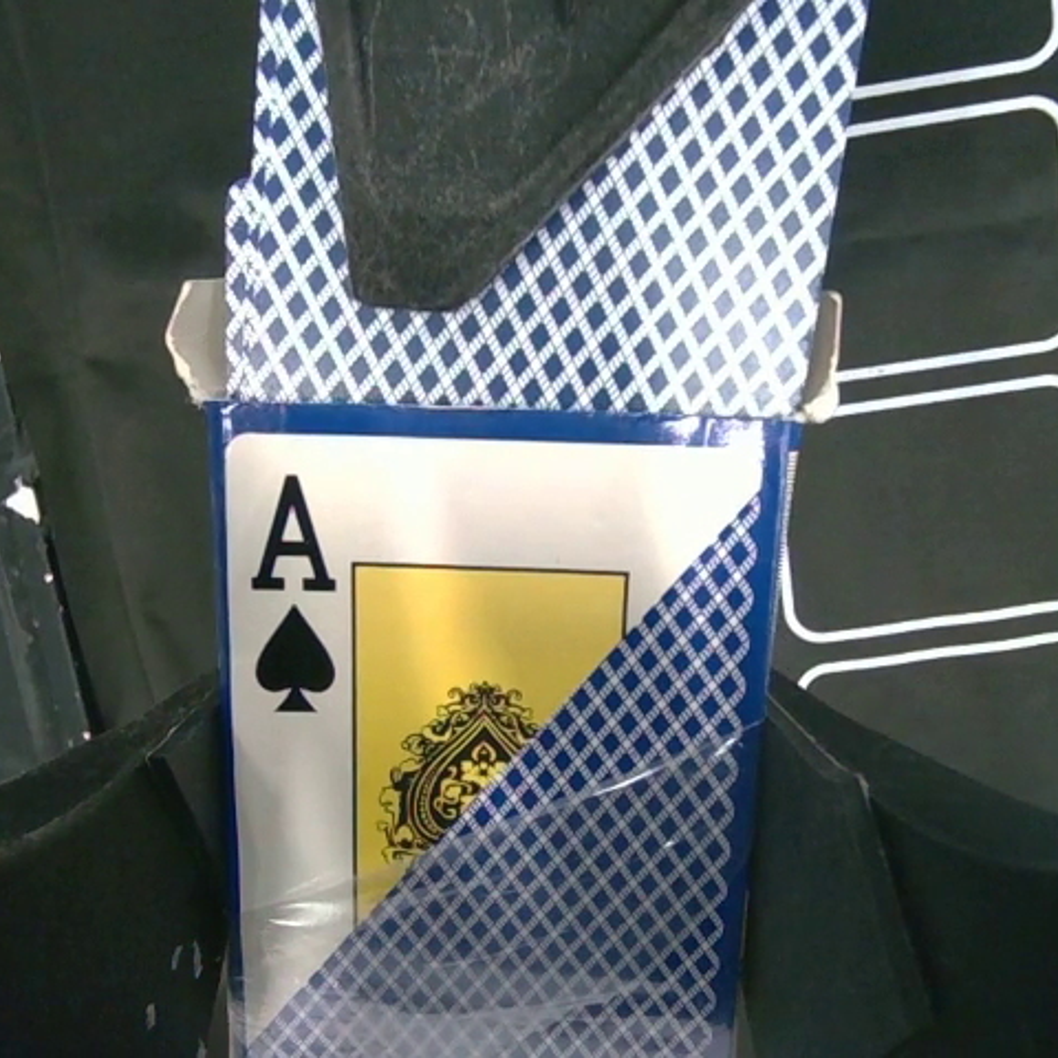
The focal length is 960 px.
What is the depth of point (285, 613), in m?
0.108
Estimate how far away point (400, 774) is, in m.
0.112
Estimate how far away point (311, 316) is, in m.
0.103
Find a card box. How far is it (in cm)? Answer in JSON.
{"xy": [452, 664], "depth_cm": 10.9}
